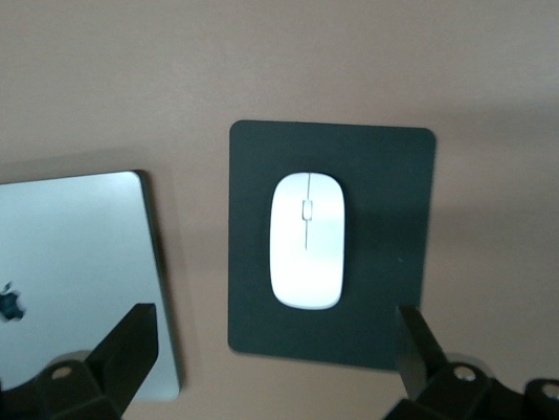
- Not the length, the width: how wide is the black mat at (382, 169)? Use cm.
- about 16.3 cm
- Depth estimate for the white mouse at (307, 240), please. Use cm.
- about 31.7 cm
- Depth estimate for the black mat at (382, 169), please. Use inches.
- about 12.6 in
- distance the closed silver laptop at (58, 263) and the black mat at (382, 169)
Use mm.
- about 294 mm
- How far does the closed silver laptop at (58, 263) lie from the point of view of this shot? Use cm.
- about 35.7 cm
